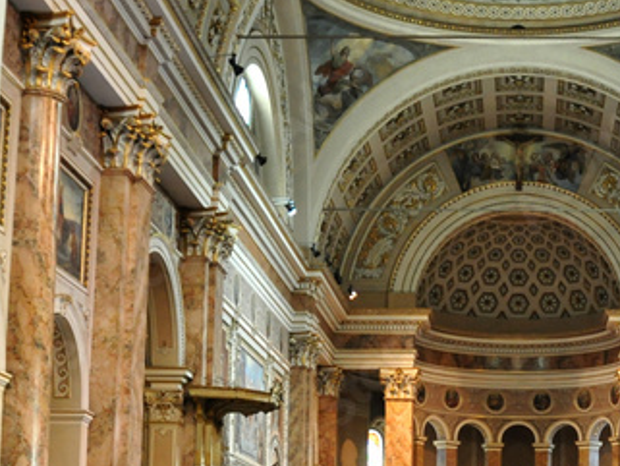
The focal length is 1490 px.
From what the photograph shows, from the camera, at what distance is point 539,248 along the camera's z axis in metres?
48.7

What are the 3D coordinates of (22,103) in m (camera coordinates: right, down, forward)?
(-3.32, -1.49, 18.12)

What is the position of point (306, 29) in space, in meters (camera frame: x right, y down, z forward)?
(-0.05, -4.78, 35.97)

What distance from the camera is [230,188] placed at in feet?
95.4

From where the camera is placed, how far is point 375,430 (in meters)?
49.9

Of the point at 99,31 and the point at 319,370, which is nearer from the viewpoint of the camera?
the point at 99,31

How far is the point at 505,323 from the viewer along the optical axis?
161ft

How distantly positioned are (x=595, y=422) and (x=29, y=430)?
110 feet

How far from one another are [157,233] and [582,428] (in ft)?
89.1

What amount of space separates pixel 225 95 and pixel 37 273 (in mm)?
10187

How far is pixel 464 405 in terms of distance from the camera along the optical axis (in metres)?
49.0

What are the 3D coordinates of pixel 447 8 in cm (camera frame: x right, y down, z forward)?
(338, -548, 3682)

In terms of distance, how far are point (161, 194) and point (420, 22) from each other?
1328 centimetres

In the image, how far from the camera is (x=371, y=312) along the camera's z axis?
148ft

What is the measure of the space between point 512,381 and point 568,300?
10.8 feet

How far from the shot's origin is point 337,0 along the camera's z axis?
3567 cm

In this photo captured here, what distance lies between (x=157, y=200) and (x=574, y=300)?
26.2m

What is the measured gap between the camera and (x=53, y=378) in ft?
63.9

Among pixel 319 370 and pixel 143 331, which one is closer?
pixel 143 331

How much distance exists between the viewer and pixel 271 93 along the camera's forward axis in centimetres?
3575
